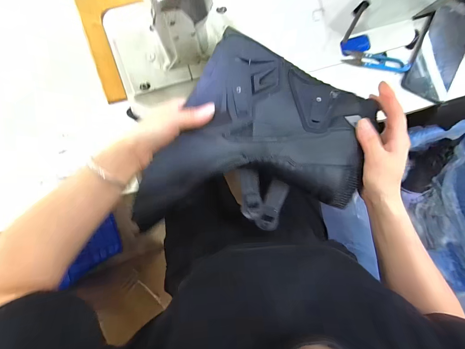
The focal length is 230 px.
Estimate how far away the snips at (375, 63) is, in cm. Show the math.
Endpoints: (343, 54), (410, 66)
True span ≈ 11.8 cm
Span in the image = √((410 - 343)² + (66 - 54)²) = 68 px
Depth = focal length × true span / span in the image = 230 × 11.8 / 68 = 39.9 cm
